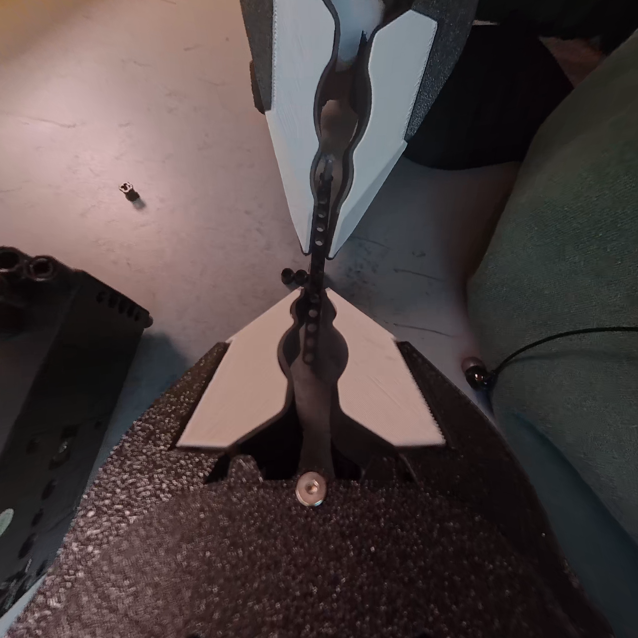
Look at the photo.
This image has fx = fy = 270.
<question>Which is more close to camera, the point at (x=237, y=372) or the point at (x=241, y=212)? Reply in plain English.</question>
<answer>Out of the point at (x=237, y=372) and the point at (x=241, y=212), closest to the camera is the point at (x=237, y=372).</answer>
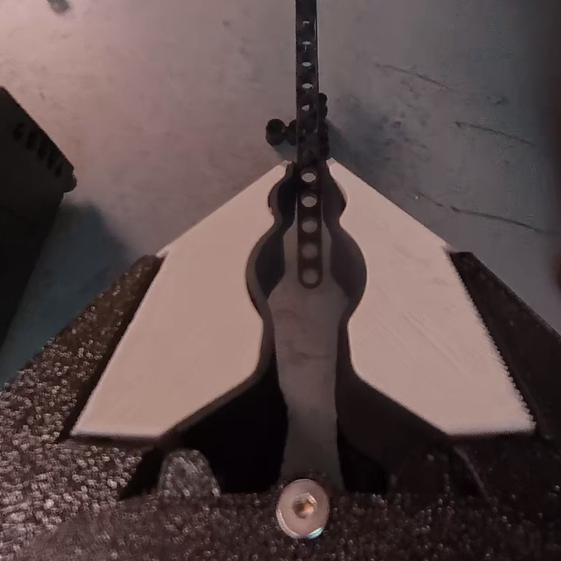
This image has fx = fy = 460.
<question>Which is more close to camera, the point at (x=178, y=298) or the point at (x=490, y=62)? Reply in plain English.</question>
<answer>Out of the point at (x=178, y=298) and the point at (x=490, y=62), closest to the camera is the point at (x=178, y=298).</answer>
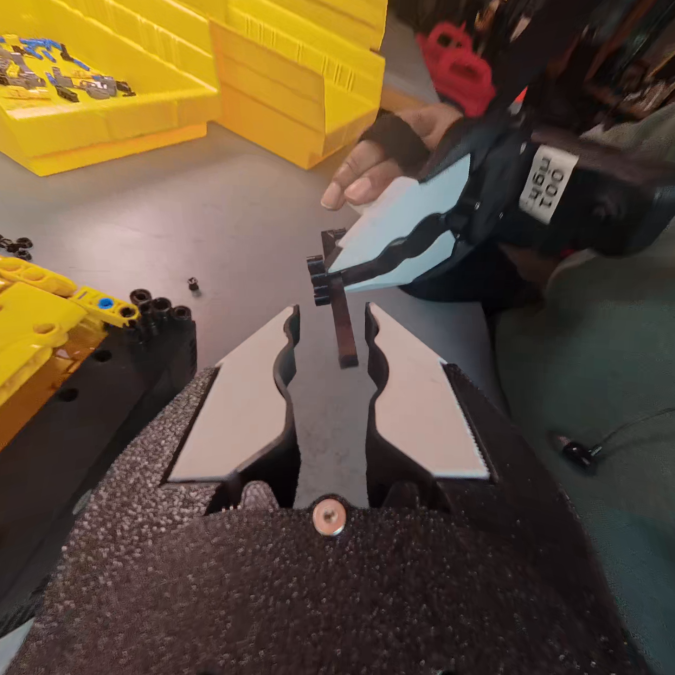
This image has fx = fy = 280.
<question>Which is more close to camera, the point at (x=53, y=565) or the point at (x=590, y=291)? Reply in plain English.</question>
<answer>Out of the point at (x=53, y=565) and the point at (x=590, y=291), closest to the camera is the point at (x=53, y=565).</answer>
